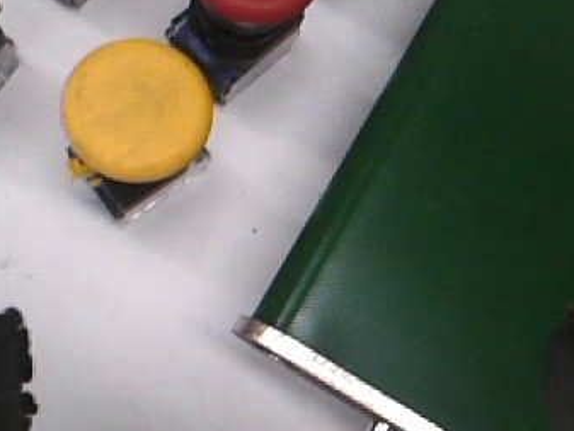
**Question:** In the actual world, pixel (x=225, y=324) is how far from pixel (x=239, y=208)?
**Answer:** 39 millimeters

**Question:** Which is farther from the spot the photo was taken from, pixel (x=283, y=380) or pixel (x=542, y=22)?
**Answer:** Pixel (x=283, y=380)

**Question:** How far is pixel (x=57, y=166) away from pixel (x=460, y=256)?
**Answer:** 138 millimeters

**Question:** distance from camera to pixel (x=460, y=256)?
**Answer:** 223 millimeters

